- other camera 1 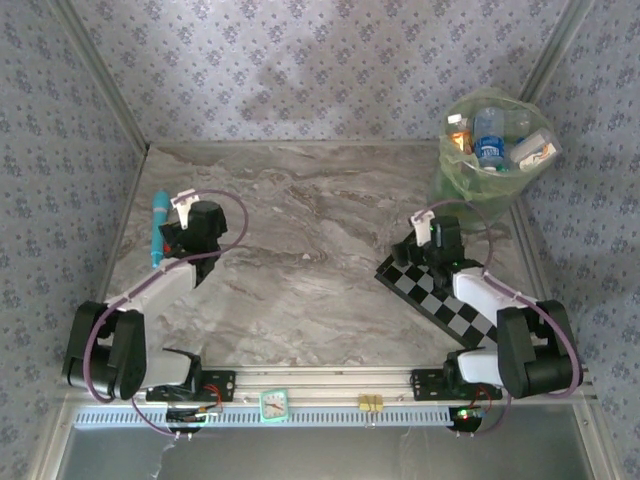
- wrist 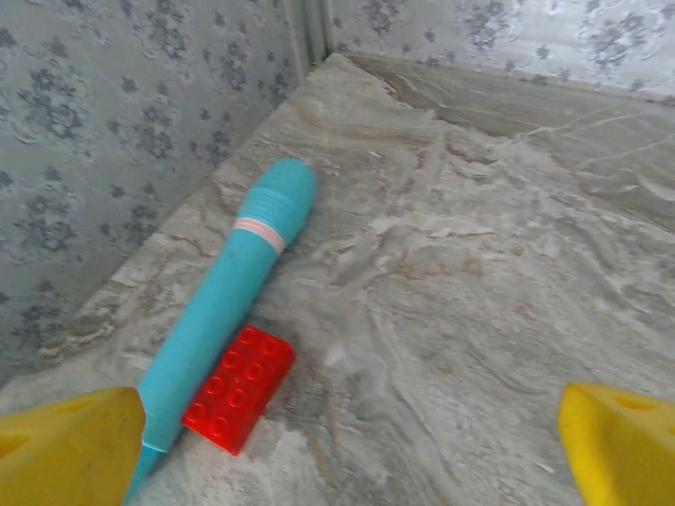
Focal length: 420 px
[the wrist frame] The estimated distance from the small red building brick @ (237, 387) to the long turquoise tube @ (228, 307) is 5cm.
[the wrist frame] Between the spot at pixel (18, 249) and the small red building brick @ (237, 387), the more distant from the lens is the spot at pixel (18, 249).
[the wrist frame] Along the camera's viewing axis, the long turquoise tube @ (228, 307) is 24cm out.
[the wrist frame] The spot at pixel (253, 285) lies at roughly 26cm from the camera.
